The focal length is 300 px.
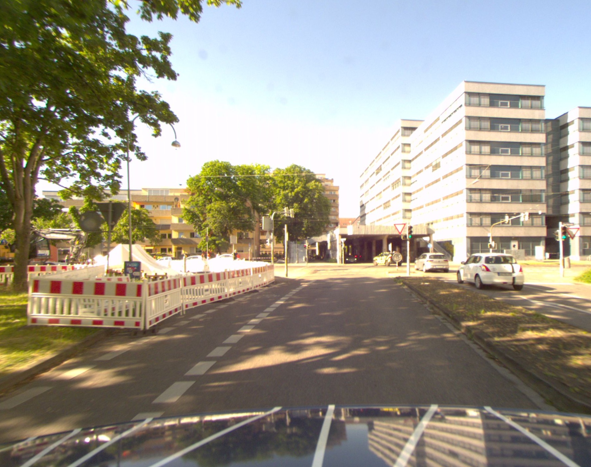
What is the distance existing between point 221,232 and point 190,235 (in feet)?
18.3

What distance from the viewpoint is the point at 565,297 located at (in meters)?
9.81

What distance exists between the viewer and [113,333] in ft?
20.6

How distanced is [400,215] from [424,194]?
29.5 feet

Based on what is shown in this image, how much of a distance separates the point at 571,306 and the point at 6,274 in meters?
22.7

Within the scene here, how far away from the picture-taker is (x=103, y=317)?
761cm

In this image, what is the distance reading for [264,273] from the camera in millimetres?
14186

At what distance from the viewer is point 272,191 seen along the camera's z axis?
6972 cm

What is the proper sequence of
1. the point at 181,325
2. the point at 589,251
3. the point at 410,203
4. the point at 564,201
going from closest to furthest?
the point at 181,325
the point at 589,251
the point at 564,201
the point at 410,203

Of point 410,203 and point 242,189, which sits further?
point 410,203

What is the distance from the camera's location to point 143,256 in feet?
71.7

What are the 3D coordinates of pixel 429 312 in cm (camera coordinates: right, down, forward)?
(361, 210, 762)

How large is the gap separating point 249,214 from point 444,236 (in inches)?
1360

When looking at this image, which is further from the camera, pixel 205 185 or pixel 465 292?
pixel 205 185

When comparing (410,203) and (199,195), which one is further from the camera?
(410,203)

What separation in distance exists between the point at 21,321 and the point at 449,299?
11091 millimetres

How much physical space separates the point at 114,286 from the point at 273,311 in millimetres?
4106

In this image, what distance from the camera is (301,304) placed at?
9834 mm

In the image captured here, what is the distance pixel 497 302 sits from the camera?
8.95 meters

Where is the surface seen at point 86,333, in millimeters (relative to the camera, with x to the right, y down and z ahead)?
(-3989, 1965, 6333)

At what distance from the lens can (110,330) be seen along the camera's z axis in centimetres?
632

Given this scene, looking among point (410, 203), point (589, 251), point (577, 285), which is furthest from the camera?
point (410, 203)

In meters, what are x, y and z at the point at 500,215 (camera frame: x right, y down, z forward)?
(32.53, -2.82, 44.59)
